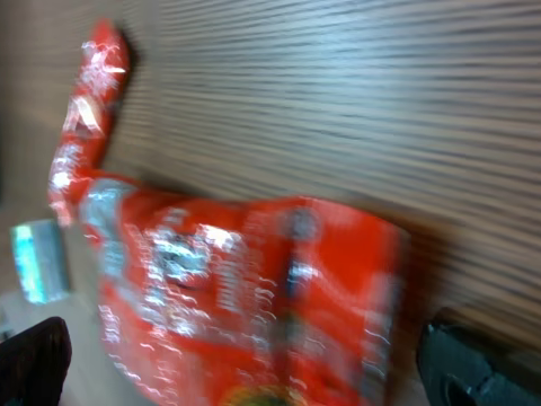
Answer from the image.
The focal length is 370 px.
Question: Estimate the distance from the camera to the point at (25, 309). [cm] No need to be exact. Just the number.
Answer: 49

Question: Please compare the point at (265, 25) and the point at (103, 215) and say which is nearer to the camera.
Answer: point at (265, 25)

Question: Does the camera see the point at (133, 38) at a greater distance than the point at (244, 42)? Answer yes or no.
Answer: Yes.

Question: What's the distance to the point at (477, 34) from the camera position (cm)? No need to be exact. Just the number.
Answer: 8

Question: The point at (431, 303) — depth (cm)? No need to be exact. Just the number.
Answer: 10

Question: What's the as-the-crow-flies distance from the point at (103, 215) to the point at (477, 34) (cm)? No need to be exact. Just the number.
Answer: 14

